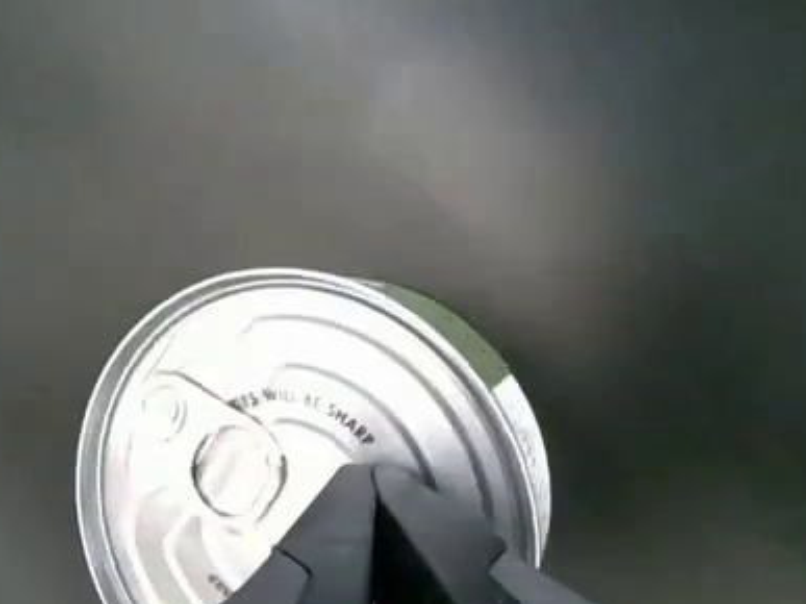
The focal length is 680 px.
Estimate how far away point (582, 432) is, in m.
0.125
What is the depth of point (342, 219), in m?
0.140
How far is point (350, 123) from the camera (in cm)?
13.7
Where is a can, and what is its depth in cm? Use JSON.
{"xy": [294, 373], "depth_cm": 11.4}
